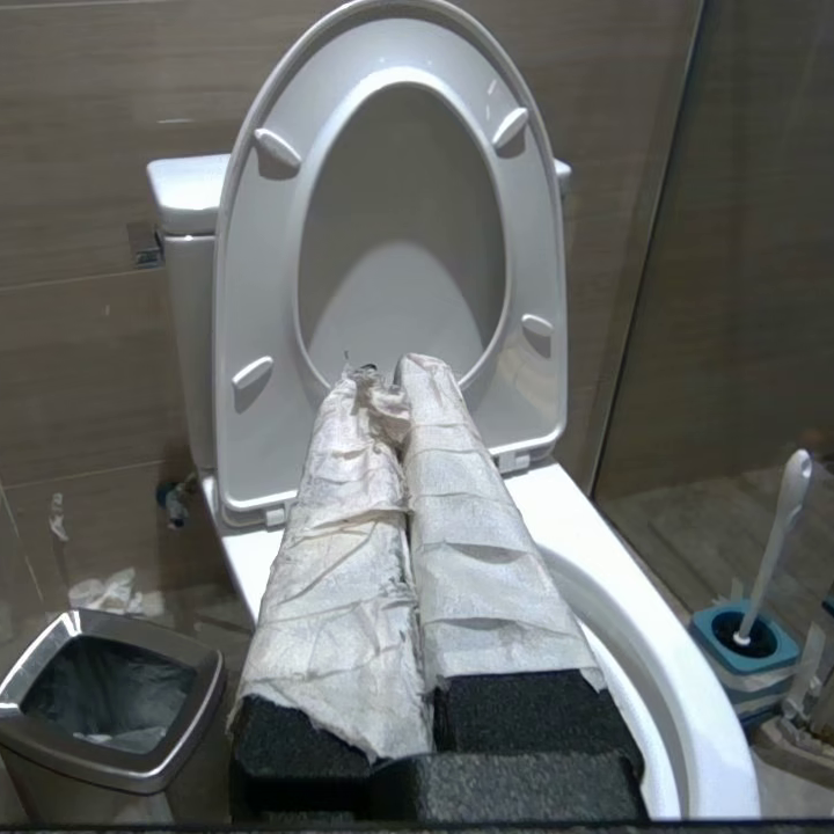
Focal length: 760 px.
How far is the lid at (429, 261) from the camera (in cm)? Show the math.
Actual size ~ 34.4 cm
Endpoints: (217, 261), (562, 261)
Size in the image = 562 - 217 = 345 px
Depth = focal length * actual size / size in the image = 760 * 34.4 / 345 = 75.8 cm
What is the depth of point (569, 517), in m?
0.800
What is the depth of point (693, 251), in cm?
111.7
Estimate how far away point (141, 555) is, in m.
1.257
